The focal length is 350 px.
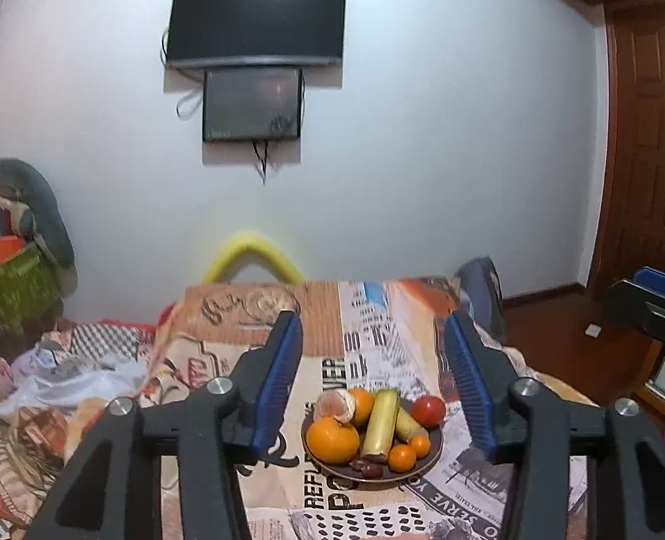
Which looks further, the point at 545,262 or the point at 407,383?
the point at 545,262

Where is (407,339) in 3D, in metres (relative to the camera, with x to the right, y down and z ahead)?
(0.146, 0.139, 0.676)

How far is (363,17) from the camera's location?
122.8cm

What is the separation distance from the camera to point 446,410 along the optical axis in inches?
19.96

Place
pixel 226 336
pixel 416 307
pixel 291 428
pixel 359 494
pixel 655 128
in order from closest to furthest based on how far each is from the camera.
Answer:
pixel 359 494, pixel 291 428, pixel 226 336, pixel 416 307, pixel 655 128

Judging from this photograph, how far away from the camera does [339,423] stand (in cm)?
41.8

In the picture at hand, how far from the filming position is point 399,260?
1672mm

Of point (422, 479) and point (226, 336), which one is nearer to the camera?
point (422, 479)

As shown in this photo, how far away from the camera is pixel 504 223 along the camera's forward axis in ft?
5.661

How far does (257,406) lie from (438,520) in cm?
37.5

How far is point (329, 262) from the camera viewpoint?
160.3 centimetres

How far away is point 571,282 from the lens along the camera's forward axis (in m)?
2.038

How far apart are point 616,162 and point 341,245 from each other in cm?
176.9

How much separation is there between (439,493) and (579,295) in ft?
7.484

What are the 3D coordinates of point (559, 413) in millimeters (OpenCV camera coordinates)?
(51, 36, 65)

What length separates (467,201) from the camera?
1630 mm

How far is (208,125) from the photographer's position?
1220mm

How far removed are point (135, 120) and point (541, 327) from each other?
2294 millimetres

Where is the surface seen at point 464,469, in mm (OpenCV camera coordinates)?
(165, 274, 393)

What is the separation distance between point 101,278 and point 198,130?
32.51 inches

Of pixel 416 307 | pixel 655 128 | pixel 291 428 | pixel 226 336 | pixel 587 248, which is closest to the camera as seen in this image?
pixel 291 428

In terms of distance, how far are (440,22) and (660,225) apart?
165.6 cm
